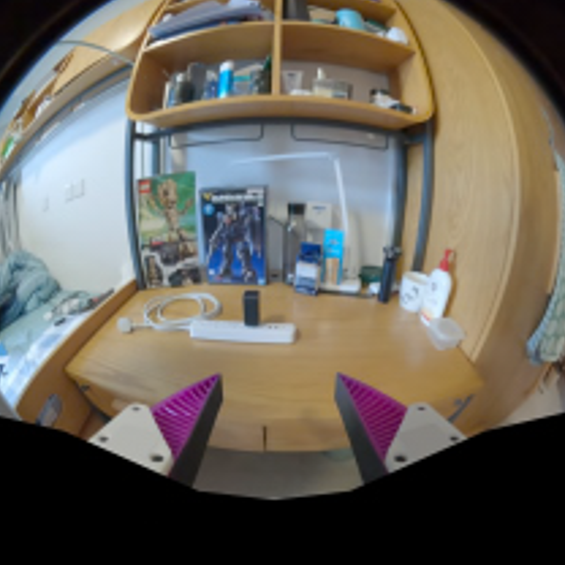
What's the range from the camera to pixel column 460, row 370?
37.0 centimeters.
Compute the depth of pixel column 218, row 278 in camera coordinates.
73.6 centimeters.
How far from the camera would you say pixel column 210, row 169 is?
75.9 centimeters.
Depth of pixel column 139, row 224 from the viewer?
63.0 centimeters.
